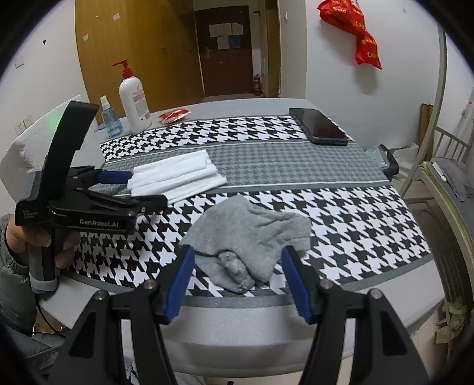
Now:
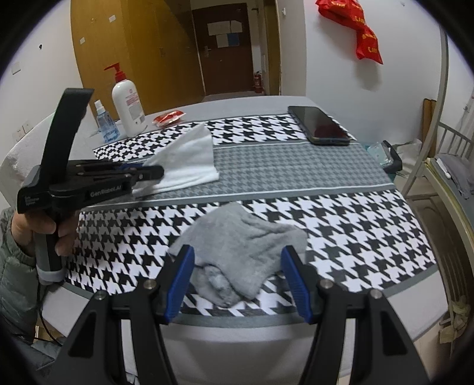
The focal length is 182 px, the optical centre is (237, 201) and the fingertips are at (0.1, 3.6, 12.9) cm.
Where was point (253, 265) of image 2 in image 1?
[264, 251]
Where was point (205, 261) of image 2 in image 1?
[221, 248]
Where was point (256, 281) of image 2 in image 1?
[268, 265]
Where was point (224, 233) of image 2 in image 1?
[235, 221]
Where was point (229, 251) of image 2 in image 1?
[242, 237]
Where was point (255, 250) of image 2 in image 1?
[264, 237]
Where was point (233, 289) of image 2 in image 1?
[248, 273]
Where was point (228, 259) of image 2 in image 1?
[242, 244]
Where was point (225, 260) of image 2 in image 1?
[240, 245]
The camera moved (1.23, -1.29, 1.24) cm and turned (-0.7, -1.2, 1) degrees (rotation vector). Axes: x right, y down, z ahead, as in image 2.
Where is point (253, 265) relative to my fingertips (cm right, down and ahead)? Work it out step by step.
Match in image 1: (264, 251)
Lens distortion: too large to triangulate
Estimated depth ~ 13.1 cm
Right of the camera ~ 1.2 cm
Down from the camera ~ 4.8 cm
Offset = (right, down, depth) - fingertips = (1.2, 4.8, 13.1) - (0.1, 3.6, 12.9) = (1.1, 1.2, 0.2) cm
Would the fingertips close on that exact spot? maybe
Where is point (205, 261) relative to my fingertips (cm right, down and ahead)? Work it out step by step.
Match in image 1: (221, 248)
Lens distortion: too large to triangulate
Estimated depth ~ 13.4 cm
Right of the camera ~ -2.4 cm
Down from the camera ~ 4.7 cm
Offset = (right, down, depth) - fingertips = (-2.4, 4.7, 13.4) - (0.1, 3.6, 12.9) = (-2.5, 1.1, 0.5) cm
Would the fingertips close on that exact spot? maybe
